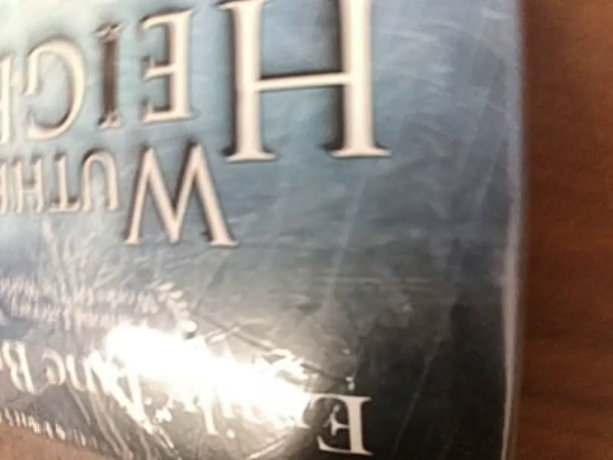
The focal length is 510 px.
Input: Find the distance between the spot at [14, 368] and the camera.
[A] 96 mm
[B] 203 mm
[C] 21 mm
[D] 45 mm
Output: A
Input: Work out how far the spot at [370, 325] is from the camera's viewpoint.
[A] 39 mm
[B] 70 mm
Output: B
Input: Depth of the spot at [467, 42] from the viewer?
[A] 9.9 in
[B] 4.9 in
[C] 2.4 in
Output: C
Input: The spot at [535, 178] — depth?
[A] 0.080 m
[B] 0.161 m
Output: A
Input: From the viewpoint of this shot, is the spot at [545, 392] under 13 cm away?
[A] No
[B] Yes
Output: B
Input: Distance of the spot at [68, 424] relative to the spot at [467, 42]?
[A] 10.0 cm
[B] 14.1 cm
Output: A
